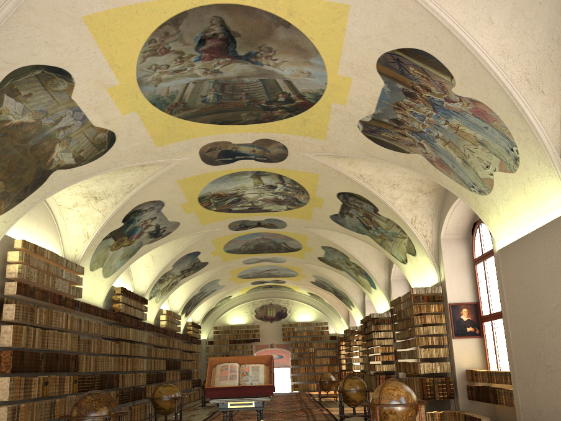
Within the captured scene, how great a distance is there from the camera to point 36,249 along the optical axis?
13.1m

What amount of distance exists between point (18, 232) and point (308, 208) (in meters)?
9.76

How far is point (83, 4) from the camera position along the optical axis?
335 inches

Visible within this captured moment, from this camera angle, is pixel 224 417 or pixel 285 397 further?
pixel 285 397

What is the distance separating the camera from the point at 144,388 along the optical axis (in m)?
22.5

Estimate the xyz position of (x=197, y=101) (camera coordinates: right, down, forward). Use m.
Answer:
(-1.82, -2.39, 12.14)

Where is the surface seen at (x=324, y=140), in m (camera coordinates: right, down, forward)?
(1.11, -1.75, 13.88)

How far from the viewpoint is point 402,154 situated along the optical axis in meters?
12.9

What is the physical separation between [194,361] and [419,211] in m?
26.8

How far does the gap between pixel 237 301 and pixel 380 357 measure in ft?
65.2

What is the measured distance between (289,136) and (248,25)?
15.4 feet

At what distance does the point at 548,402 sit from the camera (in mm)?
9756

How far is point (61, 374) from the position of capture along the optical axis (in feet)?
51.5

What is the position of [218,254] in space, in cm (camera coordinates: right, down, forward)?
(-302, 217, 2684)

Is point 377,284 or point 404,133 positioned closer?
point 404,133

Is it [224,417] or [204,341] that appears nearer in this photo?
[224,417]

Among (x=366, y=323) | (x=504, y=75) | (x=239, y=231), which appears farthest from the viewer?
(x=366, y=323)

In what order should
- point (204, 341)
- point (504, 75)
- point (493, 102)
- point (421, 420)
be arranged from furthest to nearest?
point (204, 341), point (421, 420), point (493, 102), point (504, 75)

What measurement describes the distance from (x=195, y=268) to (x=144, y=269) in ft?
13.1

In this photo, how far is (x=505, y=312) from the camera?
11.7m

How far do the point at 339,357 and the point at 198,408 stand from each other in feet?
54.0

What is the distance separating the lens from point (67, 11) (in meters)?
8.52

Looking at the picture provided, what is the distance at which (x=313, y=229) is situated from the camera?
22.6m
